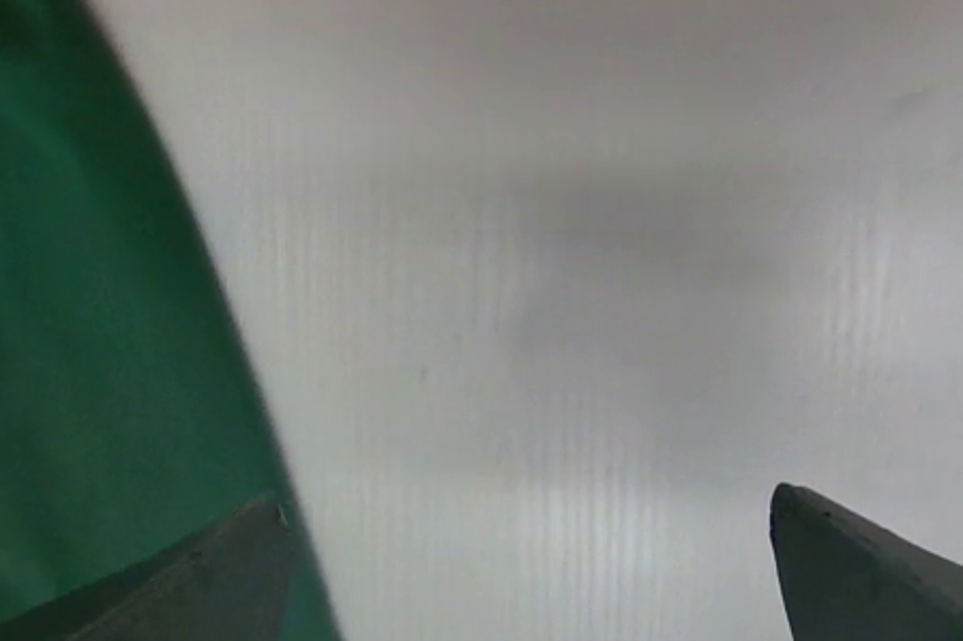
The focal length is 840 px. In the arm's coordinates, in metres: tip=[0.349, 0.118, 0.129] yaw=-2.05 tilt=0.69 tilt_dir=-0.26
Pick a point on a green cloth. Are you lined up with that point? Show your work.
Green cloth: at (56, 416)
Where the gripper would land if lowered vertically: (601, 389)
Offset right in the image ≈ -0.185 m
Offset up in the image ≈ -0.013 m
Image right, in the arm's axes = (cos(yaw), sin(yaw)) = (cos(-2.05), sin(-2.05)) = (-0.461, -0.887)
Image up, in the arm's axes = (-sin(yaw), cos(yaw)) = (0.887, -0.461)
Move = offset right · image right + offset up · image up = -0.185 · (-0.461, -0.887) + (-0.013) · (0.887, -0.461) = (0.074, 0.170) m
New position = tip + move = (0.349, 0.118) + (0.074, 0.170) = (0.423, 0.288) m
Distance to move = √(0.074² + 0.170²) = 0.185 m
Lined up (within 0.02 m)? 0.185 ≥ 0.02, so no
